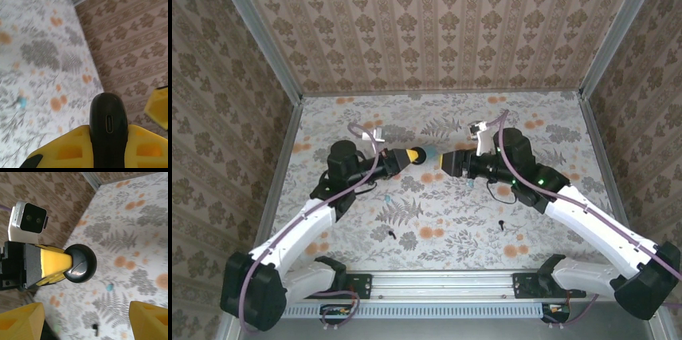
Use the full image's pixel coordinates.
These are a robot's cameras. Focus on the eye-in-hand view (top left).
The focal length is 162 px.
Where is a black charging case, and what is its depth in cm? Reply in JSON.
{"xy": [109, 118], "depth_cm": 7.8}
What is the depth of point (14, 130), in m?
0.310
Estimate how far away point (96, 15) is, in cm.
81.6
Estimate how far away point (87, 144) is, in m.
0.068
